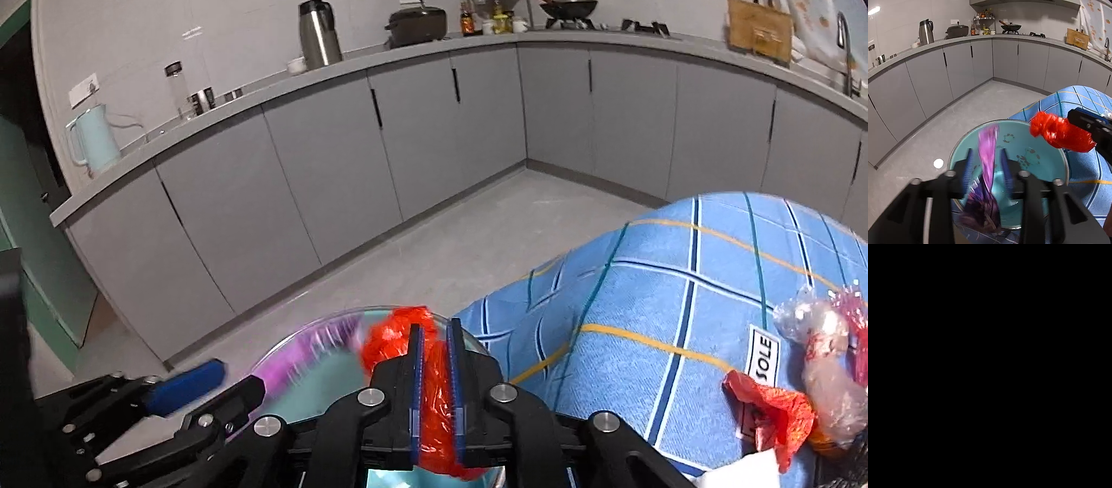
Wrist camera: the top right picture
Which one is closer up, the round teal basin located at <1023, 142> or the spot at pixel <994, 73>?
It looks like the round teal basin located at <1023, 142> is nearer.
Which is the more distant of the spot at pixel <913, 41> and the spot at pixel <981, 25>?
The spot at pixel <981, 25> is deeper.
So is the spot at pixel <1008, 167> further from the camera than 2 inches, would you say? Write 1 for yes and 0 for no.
1
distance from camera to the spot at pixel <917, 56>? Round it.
Depth: 28 inches.
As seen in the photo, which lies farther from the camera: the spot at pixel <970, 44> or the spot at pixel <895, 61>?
The spot at pixel <970, 44>, by depth.
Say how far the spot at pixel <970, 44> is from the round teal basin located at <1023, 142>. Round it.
Just about 52 inches.
